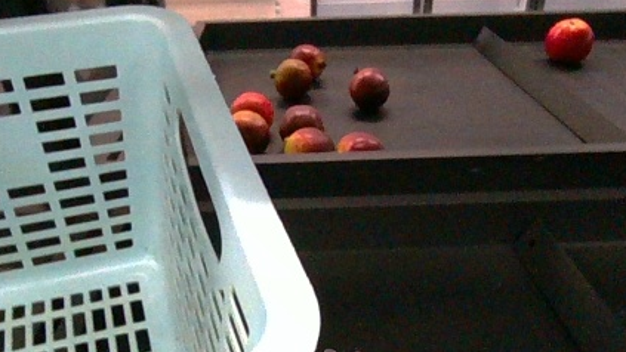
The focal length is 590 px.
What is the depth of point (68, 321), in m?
0.429
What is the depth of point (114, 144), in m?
0.397
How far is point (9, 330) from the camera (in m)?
0.422
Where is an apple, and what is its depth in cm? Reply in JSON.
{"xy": [569, 42], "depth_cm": 131.4}
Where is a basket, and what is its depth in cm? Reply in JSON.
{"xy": [43, 318], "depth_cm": 43.1}
